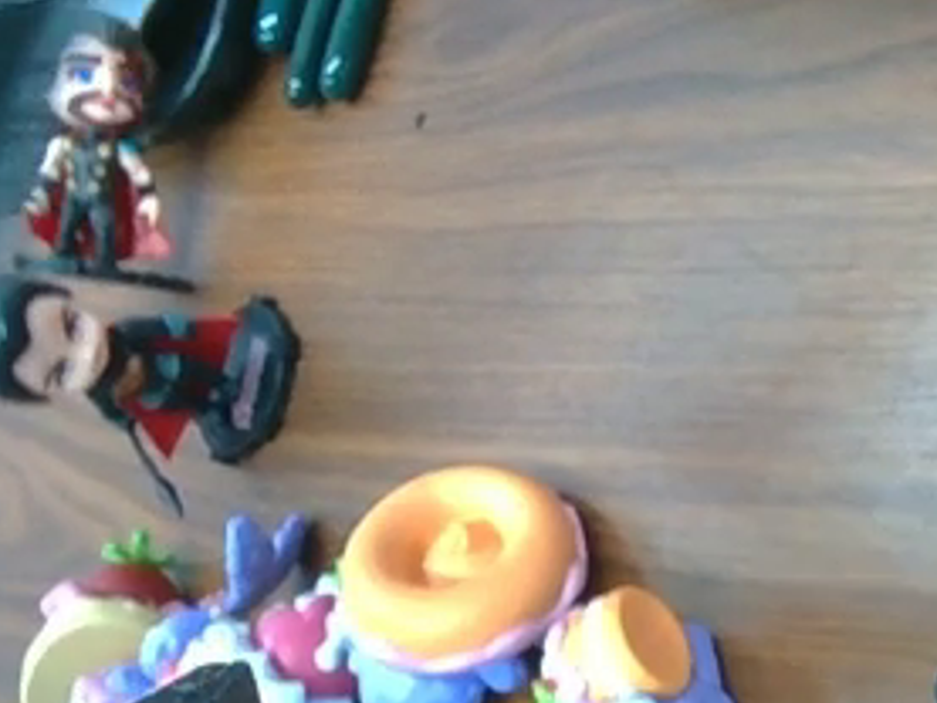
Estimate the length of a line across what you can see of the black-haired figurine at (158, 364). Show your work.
Physical size ≈ 8.8 cm
Edge pixels: (27, 281), (272, 438)
Apparent size = √((272 − 27)² + (438 − 281)²) = 291 px
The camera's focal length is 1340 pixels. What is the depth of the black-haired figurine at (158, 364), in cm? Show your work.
Distance from the camera = focal length × physical size ÷ apparent size = 1340 × 8.8 ÷ 291 = 40.5 cm
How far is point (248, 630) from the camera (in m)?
0.35
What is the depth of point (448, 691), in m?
0.32
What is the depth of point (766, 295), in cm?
30.4
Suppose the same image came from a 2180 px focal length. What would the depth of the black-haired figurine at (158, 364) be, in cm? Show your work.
Distance from the camera = focal length × physical size ÷ apparent size = 2180 × 8.8 ÷ 291 = 65.9 cm
